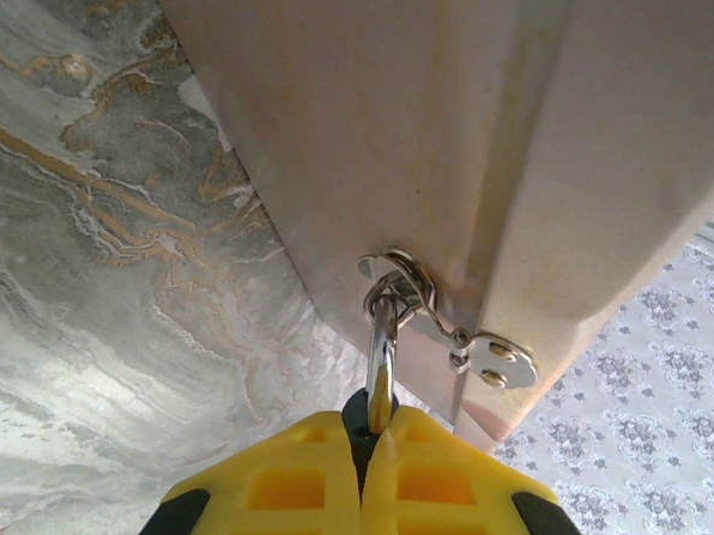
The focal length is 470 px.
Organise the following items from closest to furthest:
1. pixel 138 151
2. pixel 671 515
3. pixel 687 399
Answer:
1. pixel 138 151
2. pixel 671 515
3. pixel 687 399

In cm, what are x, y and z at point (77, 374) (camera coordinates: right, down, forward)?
(-6.8, 2.6, 11.3)

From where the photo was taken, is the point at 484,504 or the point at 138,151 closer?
the point at 484,504

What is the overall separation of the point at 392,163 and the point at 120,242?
0.212 ft

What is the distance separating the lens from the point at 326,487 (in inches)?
2.52

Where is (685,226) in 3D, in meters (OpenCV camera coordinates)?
(0.034, -0.004, 0.048)

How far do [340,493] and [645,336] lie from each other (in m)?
0.726

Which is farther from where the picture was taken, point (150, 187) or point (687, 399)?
point (687, 399)

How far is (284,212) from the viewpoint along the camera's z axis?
0.120 metres

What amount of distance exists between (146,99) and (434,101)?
0.059m

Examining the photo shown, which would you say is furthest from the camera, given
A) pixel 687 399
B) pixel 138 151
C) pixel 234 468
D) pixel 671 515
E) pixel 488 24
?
pixel 687 399

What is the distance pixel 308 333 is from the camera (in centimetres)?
20.2

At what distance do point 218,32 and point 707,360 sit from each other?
2.499 ft

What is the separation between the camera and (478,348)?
0.090 m

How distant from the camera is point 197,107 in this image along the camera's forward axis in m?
0.098

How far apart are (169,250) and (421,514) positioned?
0.085 meters

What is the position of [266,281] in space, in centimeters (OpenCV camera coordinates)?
(-3.0, 0.5, 15.5)

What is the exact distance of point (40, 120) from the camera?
0.076 meters

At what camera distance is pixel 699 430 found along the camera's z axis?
1.988 feet

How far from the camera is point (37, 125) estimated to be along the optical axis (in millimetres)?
76

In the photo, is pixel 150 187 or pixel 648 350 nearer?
pixel 150 187

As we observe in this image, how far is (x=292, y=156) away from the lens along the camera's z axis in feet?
0.307

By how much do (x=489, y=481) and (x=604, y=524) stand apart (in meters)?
0.673
